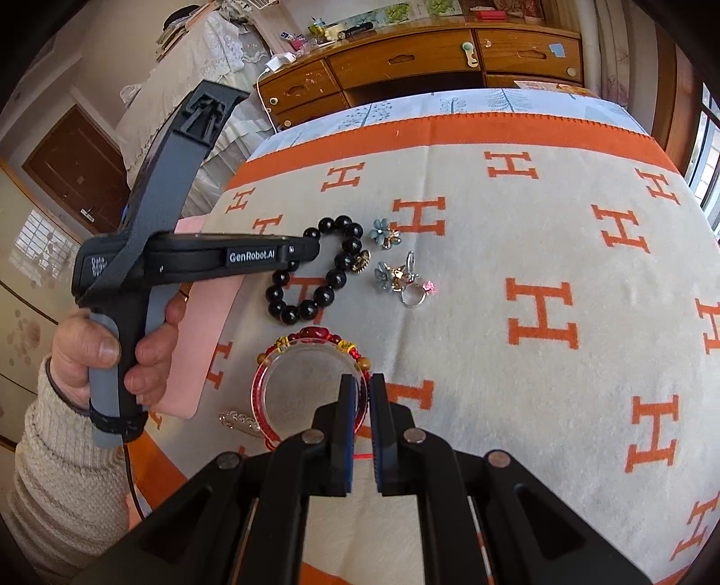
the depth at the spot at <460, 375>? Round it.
Close to 15 centimeters.
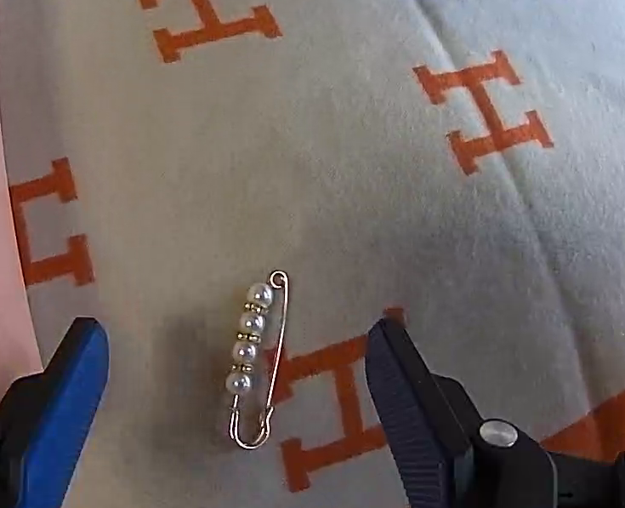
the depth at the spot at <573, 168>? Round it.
Close to 19 centimeters.
